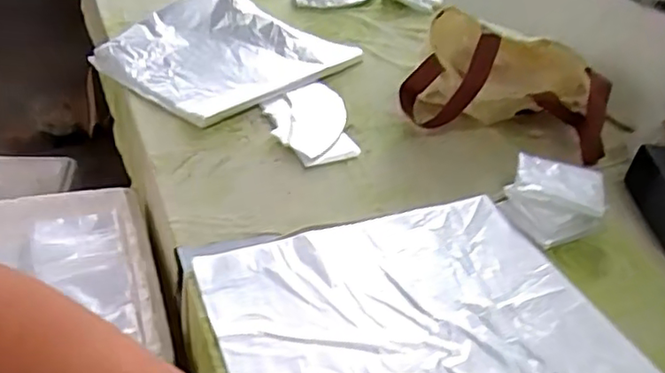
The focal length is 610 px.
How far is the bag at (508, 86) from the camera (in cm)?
73.3
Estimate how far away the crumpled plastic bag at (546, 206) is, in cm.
61.9
